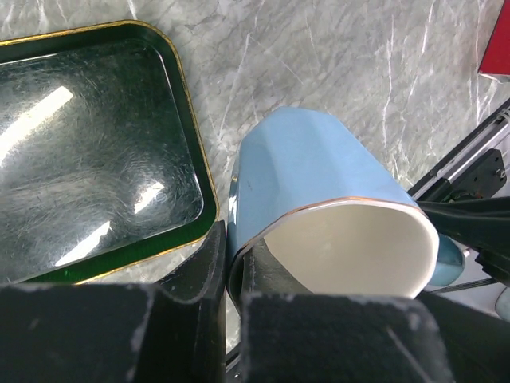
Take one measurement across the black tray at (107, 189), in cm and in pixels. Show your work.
Actual size: about 18.7 cm
Edge pixels: (72, 29), (113, 270)
Size in the image = sqrt((113 - 72)^2 + (270 - 29)^2) = 244 px
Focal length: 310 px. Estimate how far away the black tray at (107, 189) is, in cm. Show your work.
Distance = focal length * actual size / size in the image = 310 * 18.7 / 244 = 23.8 cm
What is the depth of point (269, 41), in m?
0.269
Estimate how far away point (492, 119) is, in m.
0.407
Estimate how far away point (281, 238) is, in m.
0.166
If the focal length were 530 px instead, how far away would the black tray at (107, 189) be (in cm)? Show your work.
Distance = focal length * actual size / size in the image = 530 * 18.7 / 244 = 40.6 cm
